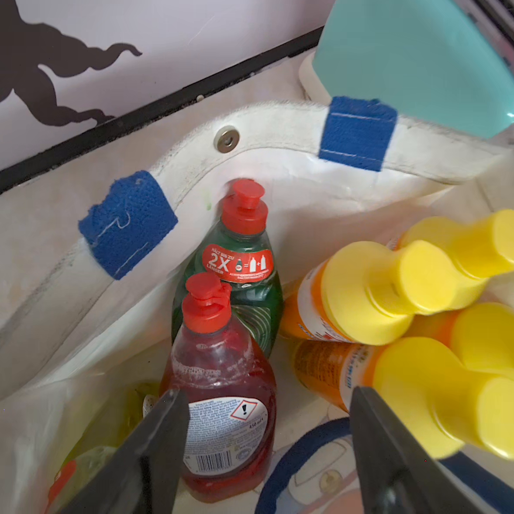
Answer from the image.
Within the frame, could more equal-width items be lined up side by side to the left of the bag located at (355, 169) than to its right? yes
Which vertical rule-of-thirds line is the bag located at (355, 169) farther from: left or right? left
